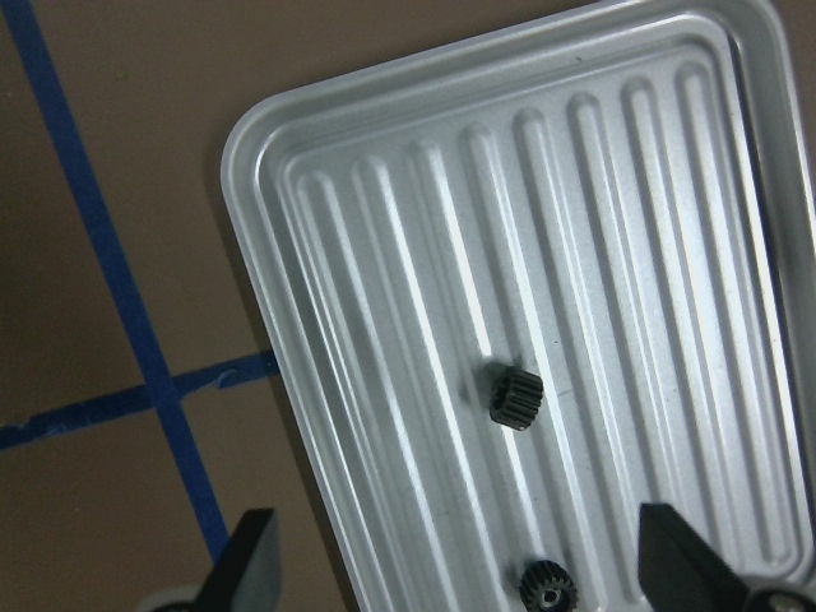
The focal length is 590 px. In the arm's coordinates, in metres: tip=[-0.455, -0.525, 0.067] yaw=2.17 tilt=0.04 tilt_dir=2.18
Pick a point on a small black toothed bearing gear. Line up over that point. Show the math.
Small black toothed bearing gear: at (548, 589)
Spot straight below the gripper: (434, 431)
Offset right in the image ≈ 0.045 m
Offset up in the image ≈ -0.066 m
Image right, in the arm's axes = (cos(yaw), sin(yaw)) = (cos(2.17), sin(2.17)) = (-0.564, 0.826)
Image up, in the arm's axes = (-sin(yaw), cos(yaw)) = (-0.826, -0.564)
Move = offset right × image right + offset up × image up = 0.045 × (-0.564, 0.826) + (-0.066) × (-0.826, -0.564) = (0.029, 0.074) m
New position = tip + move = (-0.455, -0.525) + (0.029, 0.074) = (-0.426, -0.451) m
Length of the move = √(0.029² + 0.074²) = 0.079 m
Lined up already (within 0.02 m)? 0.079 ≥ 0.02, so no
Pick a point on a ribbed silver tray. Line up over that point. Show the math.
Ribbed silver tray: at (565, 196)
Spot straight below the gripper: (434, 431)
Offset right in the image ≈ 0.049 m
Offset up in the image ≈ 0.090 m
Image right, in the arm's axes = (cos(yaw), sin(yaw)) = (cos(2.17), sin(2.17)) = (-0.564, 0.826)
Image up, in the arm's axes = (-sin(yaw), cos(yaw)) = (-0.826, -0.564)
Move = offset right × image right + offset up × image up = 0.049 × (-0.564, 0.826) + 0.090 × (-0.826, -0.564) = (-0.102, -0.010) m
New position = tip + move = (-0.455, -0.525) + (-0.102, -0.010) = (-0.557, -0.535) m
Length of the move = √((-0.102)² + (-0.010)²) = 0.102 m
Lined up already (within 0.02 m)? 0.102 ≥ 0.02, so no
